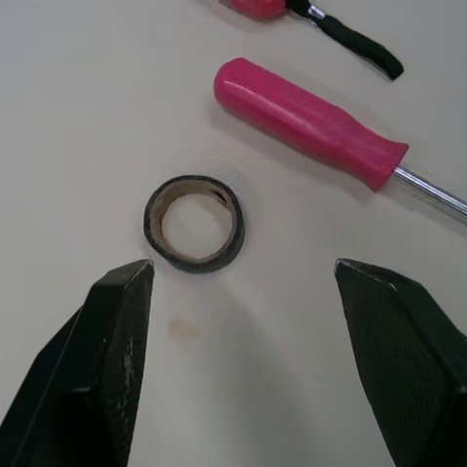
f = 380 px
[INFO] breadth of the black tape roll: 4.3 cm
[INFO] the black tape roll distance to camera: 17.1 cm
